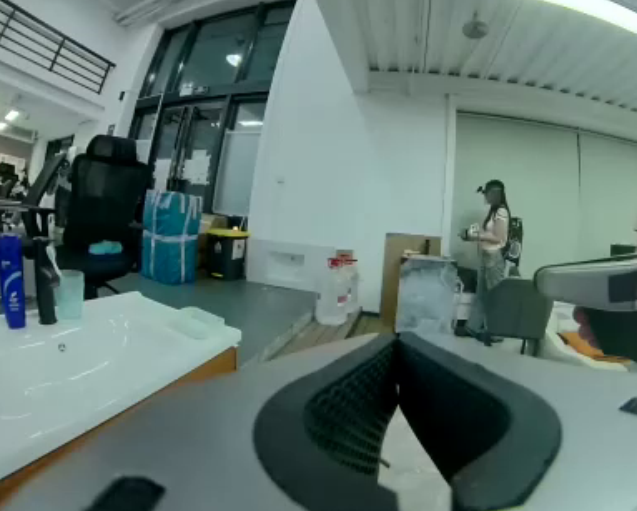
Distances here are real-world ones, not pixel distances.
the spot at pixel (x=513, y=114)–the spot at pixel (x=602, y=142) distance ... 140.5 centimeters.
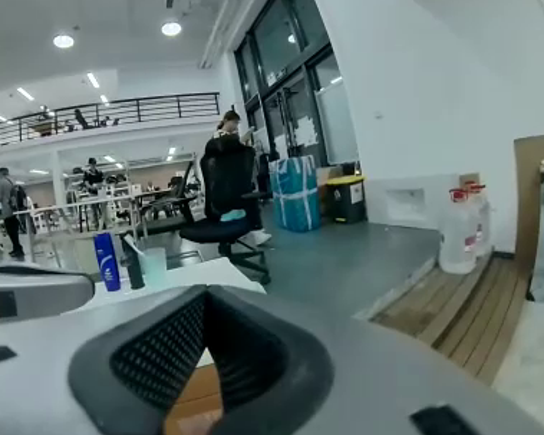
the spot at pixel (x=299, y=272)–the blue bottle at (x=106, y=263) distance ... 140.1 centimeters.
